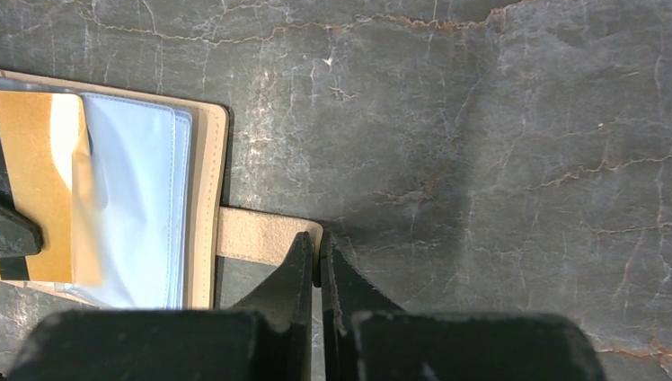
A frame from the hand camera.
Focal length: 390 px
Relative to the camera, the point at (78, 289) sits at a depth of 177mm.
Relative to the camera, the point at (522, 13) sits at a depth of 125mm.
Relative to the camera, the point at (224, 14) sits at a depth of 141mm.
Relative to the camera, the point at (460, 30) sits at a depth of 129mm.
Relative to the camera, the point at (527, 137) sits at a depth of 132mm.
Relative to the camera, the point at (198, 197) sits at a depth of 154mm.
